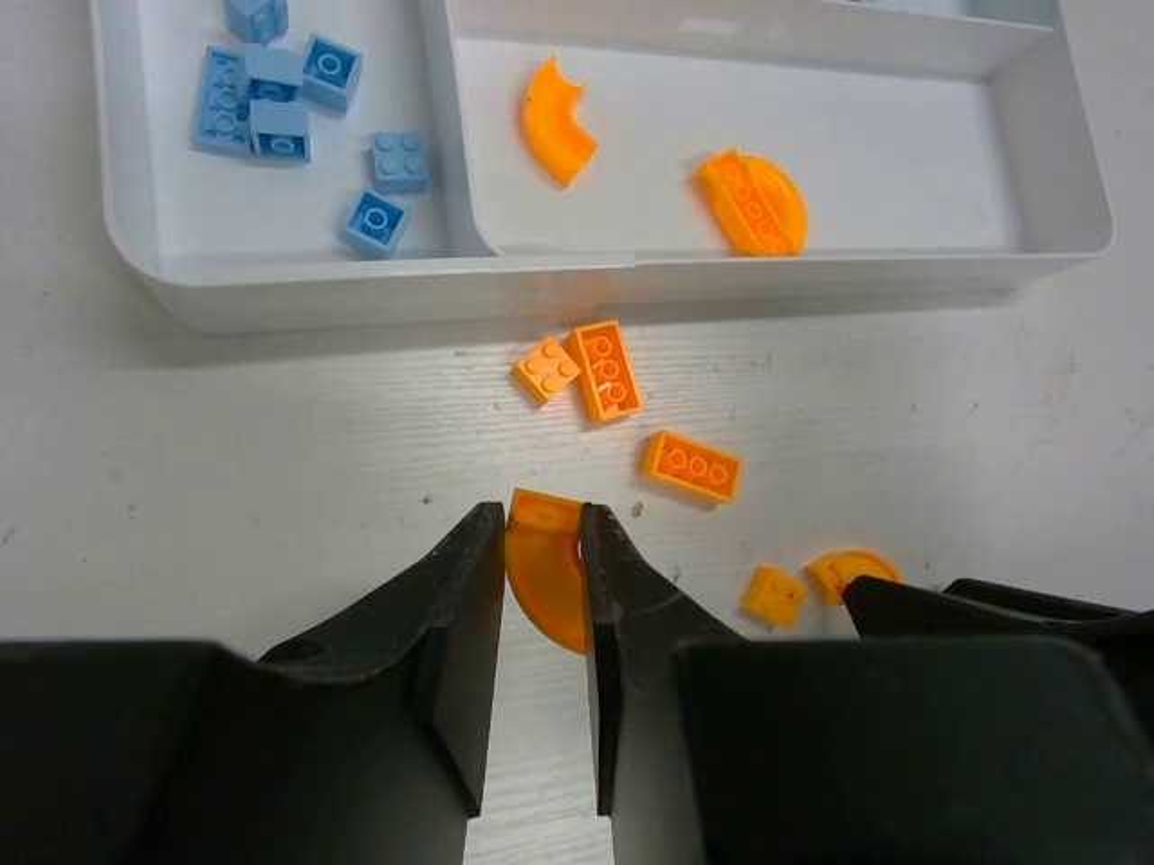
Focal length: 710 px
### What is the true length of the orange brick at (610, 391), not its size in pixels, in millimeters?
Looks like 33 mm.

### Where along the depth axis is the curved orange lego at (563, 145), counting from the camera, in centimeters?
Approximately 24.0 cm.

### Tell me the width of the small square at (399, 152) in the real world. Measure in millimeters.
Roughly 16 mm.

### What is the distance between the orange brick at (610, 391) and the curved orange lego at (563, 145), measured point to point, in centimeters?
~8.6 cm

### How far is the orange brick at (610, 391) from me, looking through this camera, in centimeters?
The depth is 23.7 cm.

